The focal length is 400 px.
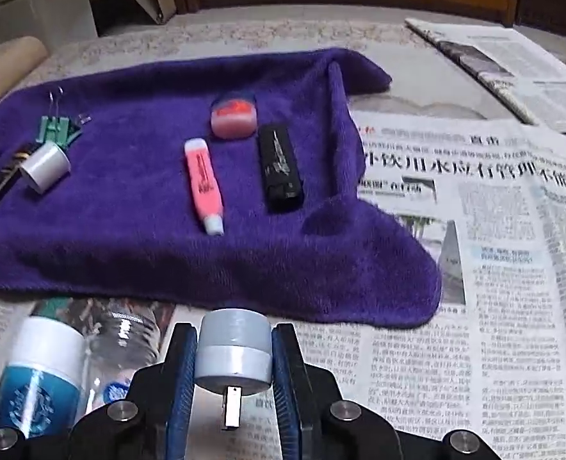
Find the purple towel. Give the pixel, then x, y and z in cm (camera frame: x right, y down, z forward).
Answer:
[162,235], at (-5.6, 0.3, 17.9)

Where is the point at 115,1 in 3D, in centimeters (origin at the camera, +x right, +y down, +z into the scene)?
(-91.5, -132.3, 183.9)

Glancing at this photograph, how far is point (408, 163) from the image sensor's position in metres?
0.264

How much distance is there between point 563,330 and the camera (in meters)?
0.169

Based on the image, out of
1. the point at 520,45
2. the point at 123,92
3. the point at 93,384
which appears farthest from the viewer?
the point at 520,45

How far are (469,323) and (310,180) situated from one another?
128 millimetres

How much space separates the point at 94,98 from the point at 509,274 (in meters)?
0.370

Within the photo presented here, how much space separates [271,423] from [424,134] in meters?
0.234

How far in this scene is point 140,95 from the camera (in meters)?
0.333

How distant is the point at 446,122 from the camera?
295 mm

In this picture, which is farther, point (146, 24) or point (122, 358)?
point (146, 24)

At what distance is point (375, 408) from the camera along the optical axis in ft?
0.514

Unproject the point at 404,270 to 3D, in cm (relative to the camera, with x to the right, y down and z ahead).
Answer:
(6.0, 1.9, 18.6)

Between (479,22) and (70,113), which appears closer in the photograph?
(70,113)

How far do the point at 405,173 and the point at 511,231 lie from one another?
8.1cm

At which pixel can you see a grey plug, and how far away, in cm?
[233, 353], 10.2 cm

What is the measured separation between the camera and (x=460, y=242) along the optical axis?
215 mm

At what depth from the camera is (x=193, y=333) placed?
0.112 m

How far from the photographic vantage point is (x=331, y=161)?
9.24 inches
